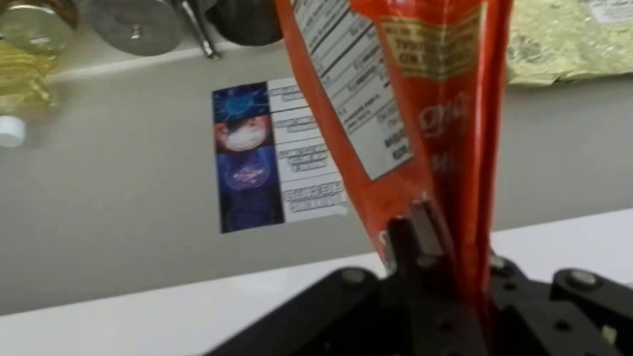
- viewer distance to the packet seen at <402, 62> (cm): 14
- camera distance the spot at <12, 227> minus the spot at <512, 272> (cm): 45
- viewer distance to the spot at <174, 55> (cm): 66
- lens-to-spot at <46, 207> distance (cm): 58
